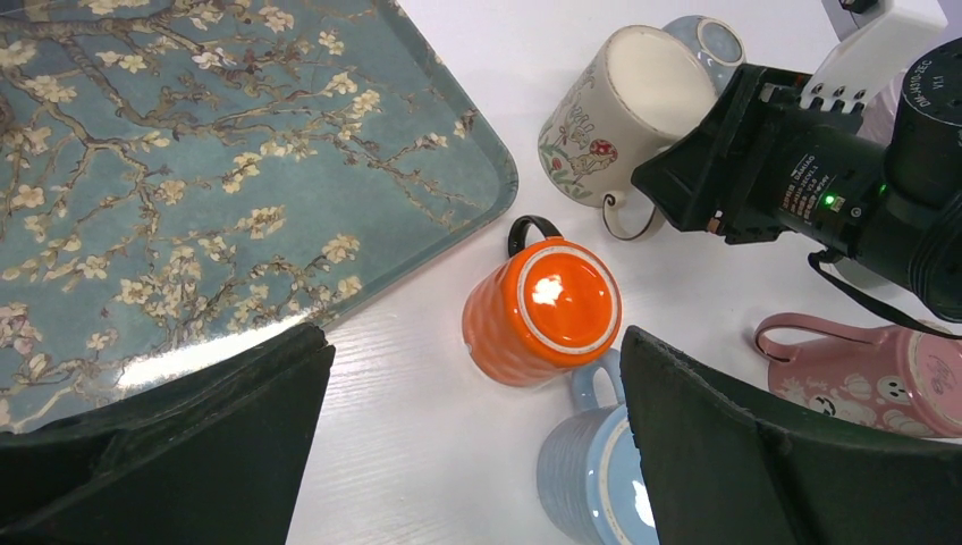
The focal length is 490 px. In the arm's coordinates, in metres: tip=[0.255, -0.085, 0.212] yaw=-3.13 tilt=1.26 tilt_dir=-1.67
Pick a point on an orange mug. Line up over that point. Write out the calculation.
Orange mug: at (542, 309)
Spot straight below the gripper: (385, 401)
Offset right in the picture ≈ 0.080 m
Offset up in the picture ≈ 0.050 m
Picture right, in the arm's axes = (cos(yaw), sin(yaw)) = (cos(-3.13), sin(-3.13)) = (-1.000, -0.012)
Picture up, in the arm's axes = (-sin(yaw), cos(yaw)) = (0.012, -1.000)
Move = offset right × picture right + offset up × picture up = 0.080 × (-1.000, -0.012) + 0.050 × (0.012, -1.000) = (-0.079, -0.051) m
New position = tip + move = (0.255, -0.085) + (-0.079, -0.051) = (0.176, -0.136) m
Distance to move = √((-0.079)² + (-0.051)²) = 0.094 m
Lined up before the move (within 0.02 m)? 0.094 ≥ 0.02, so no
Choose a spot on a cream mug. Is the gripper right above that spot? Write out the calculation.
Cream mug: at (649, 85)
Spot straight below the gripper: (385, 401)
Offset right in the picture ≈ 0.155 m
Offset up in the picture ≈ 0.217 m
Picture right, in the arm's axes = (cos(yaw), sin(yaw)) = (cos(-3.13), sin(-3.13)) = (-1.000, -0.012)
Picture up, in the arm's axes = (-sin(yaw), cos(yaw)) = (0.012, -1.000)
Move = offset right × picture right + offset up × picture up = 0.155 × (-1.000, -0.012) + 0.217 × (0.012, -1.000) = (-0.152, -0.219) m
New position = tip + move = (0.255, -0.085) + (-0.152, -0.219) = (0.103, -0.304) m
Distance to move = √((-0.152)² + (-0.219)²) = 0.267 m
Lined up (within 0.02 m)? 0.267 ≥ 0.02, so no
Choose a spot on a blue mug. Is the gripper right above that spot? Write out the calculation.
Blue mug: at (592, 493)
Spot straight below the gripper: (385, 401)
Offset right in the picture ≈ 0.109 m
Offset up in the picture ≈ -0.052 m
Picture right, in the arm's axes = (cos(yaw), sin(yaw)) = (cos(-3.13), sin(-3.13)) = (-1.000, -0.012)
Picture up, in the arm's axes = (-sin(yaw), cos(yaw)) = (0.012, -1.000)
Move = offset right × picture right + offset up × picture up = 0.109 × (-1.000, -0.012) + (-0.052) × (0.012, -1.000) = (-0.110, 0.051) m
New position = tip + move = (0.255, -0.085) + (-0.110, 0.051) = (0.145, -0.034) m
Distance to move = √((-0.110)² + 0.051²) = 0.121 m
Lined up (within 0.02 m)? 0.121 ≥ 0.02, so no
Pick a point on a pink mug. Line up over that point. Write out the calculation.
Pink mug: at (876, 377)
Spot straight below the gripper: (385, 401)
Offset right in the picture ≈ 0.347 m
Offset up in the picture ≈ 0.024 m
Picture right, in the arm's axes = (cos(yaw), sin(yaw)) = (cos(-3.13), sin(-3.13)) = (-1.000, -0.012)
Picture up, in the arm's axes = (-sin(yaw), cos(yaw)) = (0.012, -1.000)
Move = offset right × picture right + offset up × picture up = 0.347 × (-1.000, -0.012) + 0.024 × (0.012, -1.000) = (-0.347, -0.028) m
New position = tip + move = (0.255, -0.085) + (-0.347, -0.028) = (-0.092, -0.113) m
Distance to move = √((-0.347)² + (-0.028)²) = 0.348 m
Lined up before the move (within 0.02 m)? 0.348 ≥ 0.02, so no
